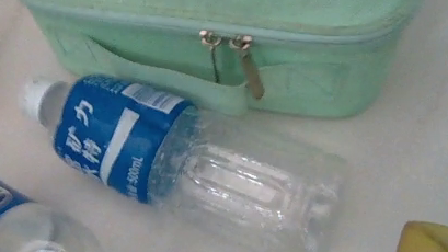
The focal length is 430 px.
end effector to the blue label @ (x=122, y=138) axial (inches) = 5
